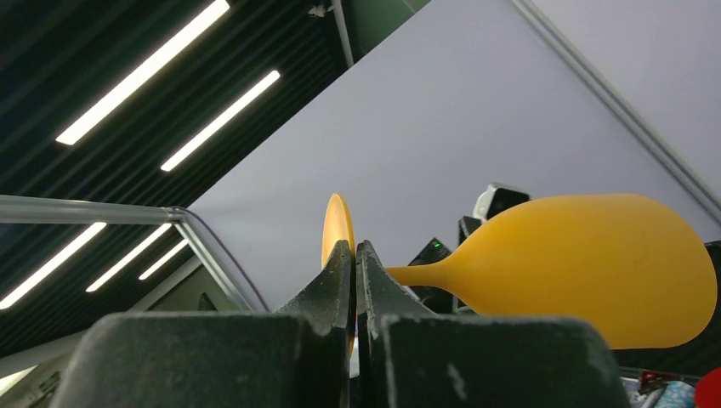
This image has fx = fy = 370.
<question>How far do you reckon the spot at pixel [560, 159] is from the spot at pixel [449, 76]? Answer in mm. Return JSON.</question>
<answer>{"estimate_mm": 340}</answer>
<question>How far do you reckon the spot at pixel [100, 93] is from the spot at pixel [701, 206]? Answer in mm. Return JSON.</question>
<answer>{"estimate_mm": 2417}</answer>
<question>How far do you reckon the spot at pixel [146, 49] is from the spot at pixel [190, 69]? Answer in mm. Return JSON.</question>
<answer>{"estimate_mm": 315}</answer>
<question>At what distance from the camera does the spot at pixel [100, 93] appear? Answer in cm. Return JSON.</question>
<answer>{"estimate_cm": 186.4}</answer>
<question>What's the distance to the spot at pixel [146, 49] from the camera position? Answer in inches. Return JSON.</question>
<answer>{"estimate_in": 72.9}</answer>
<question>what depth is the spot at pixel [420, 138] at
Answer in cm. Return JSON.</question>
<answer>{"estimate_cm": 92.1}</answer>
